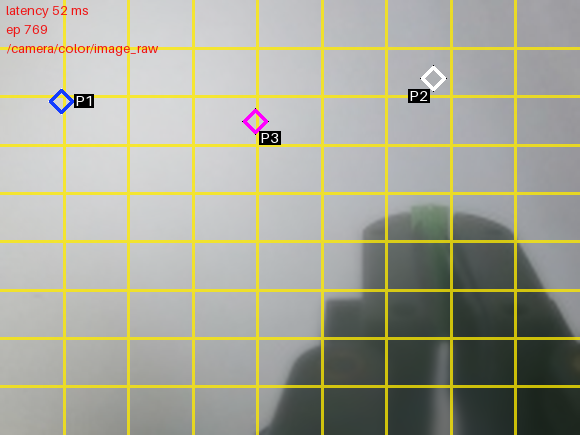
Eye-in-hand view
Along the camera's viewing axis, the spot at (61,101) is 19.8 centimeters out.
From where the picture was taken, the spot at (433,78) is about 16.7 centimeters away.
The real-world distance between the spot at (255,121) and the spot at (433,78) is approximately 5.1 centimeters.
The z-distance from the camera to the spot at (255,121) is 17.8 centimeters.
